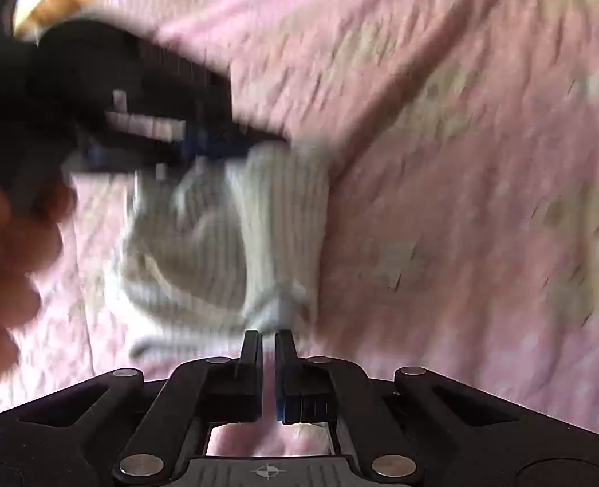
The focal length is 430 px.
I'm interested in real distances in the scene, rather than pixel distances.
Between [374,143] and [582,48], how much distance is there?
134 mm

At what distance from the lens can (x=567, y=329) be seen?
12.3cm

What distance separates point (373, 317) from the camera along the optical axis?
168 millimetres

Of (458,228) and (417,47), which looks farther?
(417,47)

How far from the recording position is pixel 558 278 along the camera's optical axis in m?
0.13

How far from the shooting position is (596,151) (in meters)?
0.15

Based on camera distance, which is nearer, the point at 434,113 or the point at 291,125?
the point at 434,113

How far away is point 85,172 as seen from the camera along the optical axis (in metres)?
0.20

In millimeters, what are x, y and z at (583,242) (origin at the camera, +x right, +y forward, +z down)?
(106, 134, -1)

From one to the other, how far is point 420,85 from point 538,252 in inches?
5.00

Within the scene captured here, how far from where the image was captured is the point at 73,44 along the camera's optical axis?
123 mm

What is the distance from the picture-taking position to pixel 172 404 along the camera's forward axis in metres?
0.07

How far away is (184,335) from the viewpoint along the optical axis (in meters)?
0.16

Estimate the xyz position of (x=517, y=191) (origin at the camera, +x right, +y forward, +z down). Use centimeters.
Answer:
(9.2, 16.2, -2.2)

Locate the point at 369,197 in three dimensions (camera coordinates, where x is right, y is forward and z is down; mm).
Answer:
(34, 206, -22)

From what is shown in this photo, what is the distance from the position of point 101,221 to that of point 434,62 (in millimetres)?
315

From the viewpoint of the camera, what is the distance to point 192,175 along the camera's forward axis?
0.711 ft

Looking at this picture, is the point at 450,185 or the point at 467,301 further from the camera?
the point at 450,185

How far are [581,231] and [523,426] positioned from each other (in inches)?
4.20

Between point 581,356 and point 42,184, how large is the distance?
20.0 cm

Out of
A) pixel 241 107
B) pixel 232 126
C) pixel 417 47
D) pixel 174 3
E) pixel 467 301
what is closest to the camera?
pixel 467 301

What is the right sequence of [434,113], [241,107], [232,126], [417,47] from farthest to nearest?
1. [241,107]
2. [417,47]
3. [434,113]
4. [232,126]

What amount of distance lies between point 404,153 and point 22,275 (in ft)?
0.59
